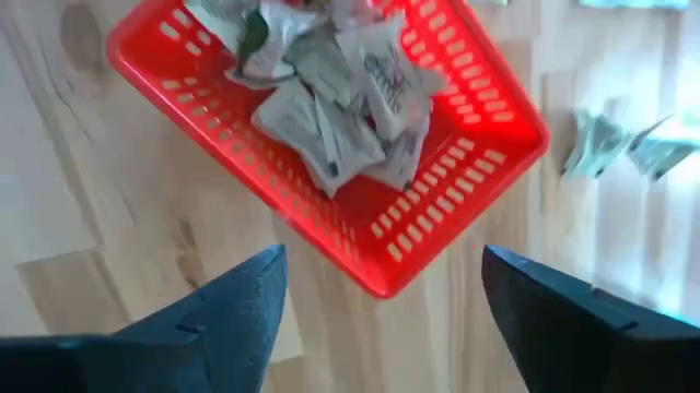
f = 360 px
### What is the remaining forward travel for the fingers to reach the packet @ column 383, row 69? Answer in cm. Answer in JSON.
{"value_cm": 8.1}

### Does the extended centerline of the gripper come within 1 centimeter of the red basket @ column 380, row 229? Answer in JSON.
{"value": false}

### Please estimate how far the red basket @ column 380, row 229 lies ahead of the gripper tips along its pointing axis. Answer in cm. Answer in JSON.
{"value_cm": 9.0}

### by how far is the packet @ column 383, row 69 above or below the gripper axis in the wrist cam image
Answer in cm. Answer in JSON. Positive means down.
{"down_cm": -5.4}

